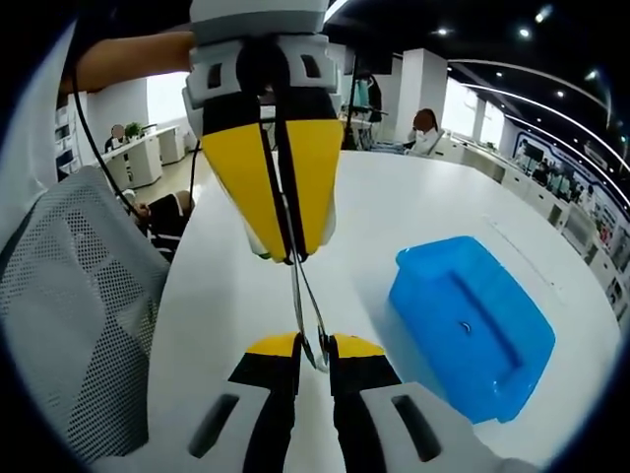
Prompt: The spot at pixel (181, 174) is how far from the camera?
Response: Roughly 2.505 m

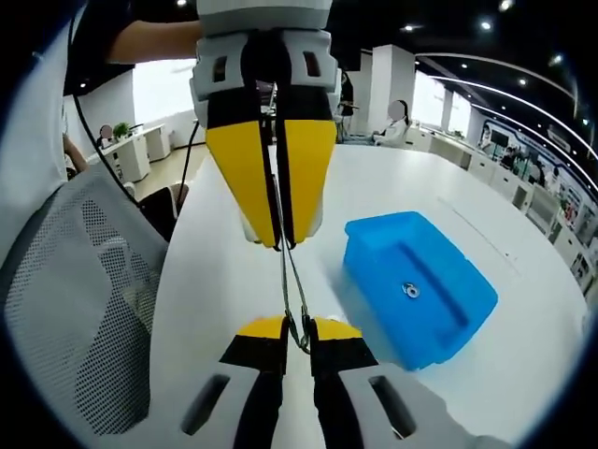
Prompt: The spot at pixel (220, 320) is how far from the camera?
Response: Roughly 0.162 m

